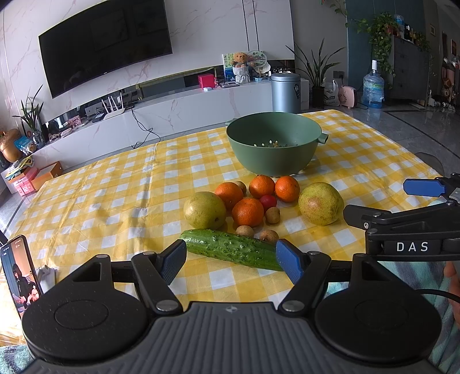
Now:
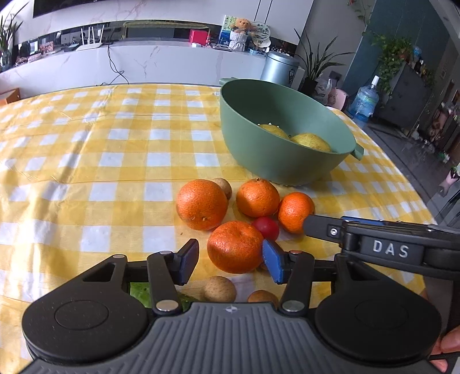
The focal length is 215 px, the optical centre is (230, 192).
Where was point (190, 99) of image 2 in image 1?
[213, 140]
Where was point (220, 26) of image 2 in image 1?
[222, 66]
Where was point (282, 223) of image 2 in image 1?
[278, 196]
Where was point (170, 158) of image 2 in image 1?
[207, 180]
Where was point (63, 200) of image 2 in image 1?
[147, 215]
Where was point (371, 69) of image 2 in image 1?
[368, 55]
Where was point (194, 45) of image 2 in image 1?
[205, 89]
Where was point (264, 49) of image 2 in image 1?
[267, 73]
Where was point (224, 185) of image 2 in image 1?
[240, 184]
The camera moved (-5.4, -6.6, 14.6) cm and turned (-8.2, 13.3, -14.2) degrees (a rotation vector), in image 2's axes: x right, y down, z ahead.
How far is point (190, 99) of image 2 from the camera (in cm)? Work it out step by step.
Match in image 1: (213, 140)
Lens distortion: too large to triangulate
Depth by eye ≈ 39.5 cm
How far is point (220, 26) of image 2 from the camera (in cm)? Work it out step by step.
Match in image 1: (222, 66)
Lens distortion: too large to triangulate
Depth by eye ≈ 141.1 cm
